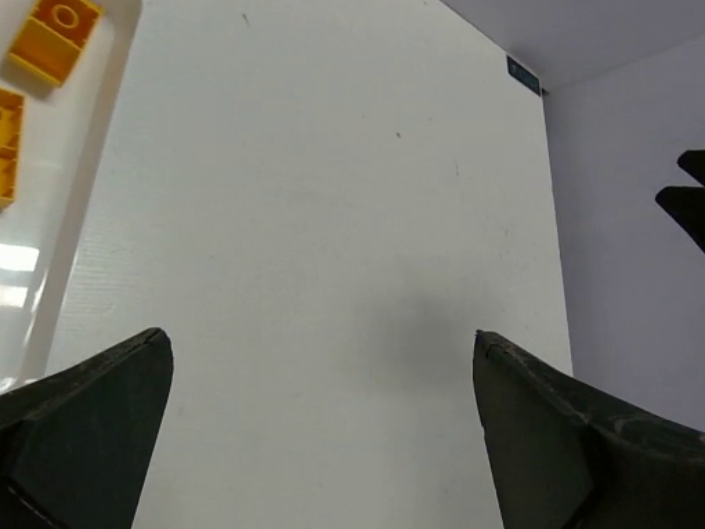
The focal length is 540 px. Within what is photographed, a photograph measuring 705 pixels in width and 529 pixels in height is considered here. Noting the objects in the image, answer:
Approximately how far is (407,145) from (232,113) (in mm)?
230

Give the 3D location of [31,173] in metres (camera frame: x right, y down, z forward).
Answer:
(-0.194, -0.055, 0.321)

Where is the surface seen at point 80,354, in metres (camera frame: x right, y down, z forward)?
(-0.167, 0.055, 0.326)

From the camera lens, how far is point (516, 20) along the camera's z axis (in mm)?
766

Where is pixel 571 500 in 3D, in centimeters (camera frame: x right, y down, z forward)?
(3.4, 3.7, 8.4)

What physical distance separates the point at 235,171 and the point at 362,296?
0.168 metres

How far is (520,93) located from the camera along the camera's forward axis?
844mm

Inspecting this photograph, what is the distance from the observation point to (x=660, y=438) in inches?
2.93

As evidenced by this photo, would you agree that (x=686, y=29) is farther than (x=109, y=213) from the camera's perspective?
Yes

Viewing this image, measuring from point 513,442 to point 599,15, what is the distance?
81.3 centimetres

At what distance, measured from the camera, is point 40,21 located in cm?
31.0

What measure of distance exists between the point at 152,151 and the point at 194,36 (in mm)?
108

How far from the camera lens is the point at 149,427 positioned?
0.429 ft

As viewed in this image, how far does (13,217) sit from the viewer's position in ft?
1.017

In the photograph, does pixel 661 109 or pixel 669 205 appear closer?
pixel 669 205

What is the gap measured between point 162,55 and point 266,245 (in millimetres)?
162

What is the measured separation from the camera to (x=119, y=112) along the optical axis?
14.60 inches

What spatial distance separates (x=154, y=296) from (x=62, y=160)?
0.103 m

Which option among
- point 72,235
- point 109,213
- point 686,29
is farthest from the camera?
point 686,29

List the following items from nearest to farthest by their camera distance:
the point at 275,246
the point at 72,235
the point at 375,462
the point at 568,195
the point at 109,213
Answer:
the point at 72,235
the point at 109,213
the point at 275,246
the point at 375,462
the point at 568,195

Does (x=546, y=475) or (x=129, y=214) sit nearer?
(x=546, y=475)

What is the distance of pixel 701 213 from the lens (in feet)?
1.191

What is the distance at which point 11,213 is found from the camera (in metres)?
0.310
